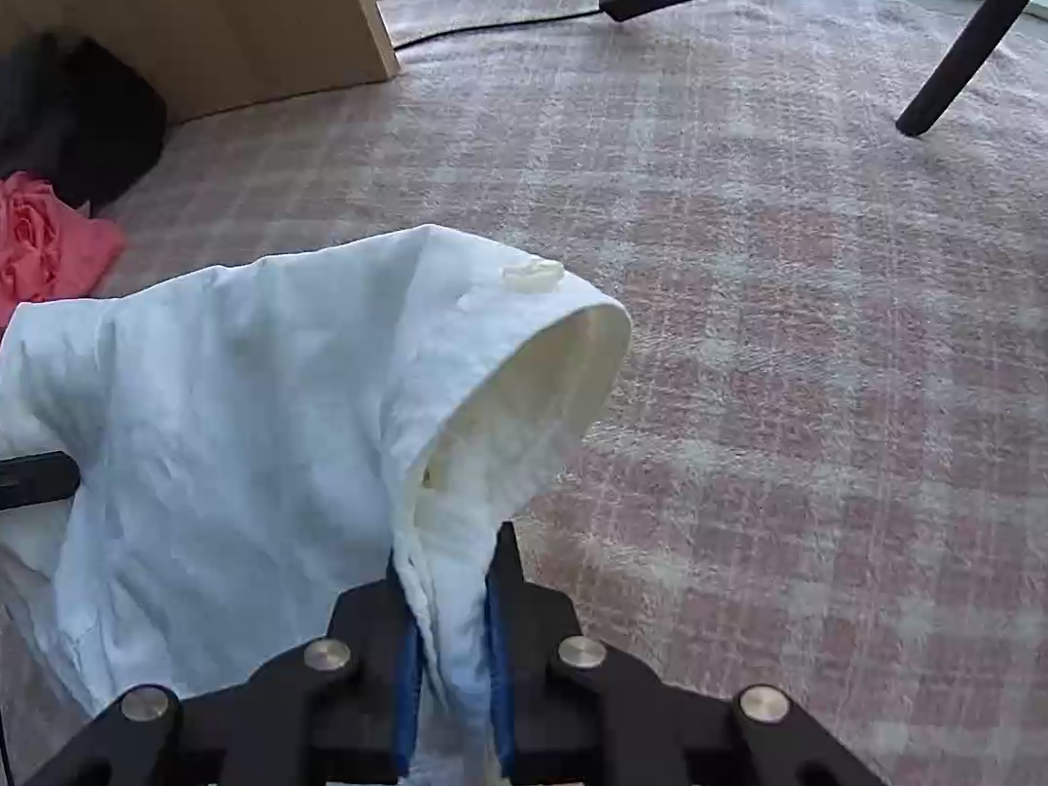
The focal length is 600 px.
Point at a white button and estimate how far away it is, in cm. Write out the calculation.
Position in the image: (536, 275)
Endpoints: (502, 275), (563, 275)
Span in pixels = 563 - 502 = 61 px
Actual span: about 1.1 cm
Depth = focal length * actual span / span in pixels = 600 * 1.1 / 61 = 10.8 cm
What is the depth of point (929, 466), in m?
0.15
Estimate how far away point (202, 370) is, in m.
0.14
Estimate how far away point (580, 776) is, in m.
0.06
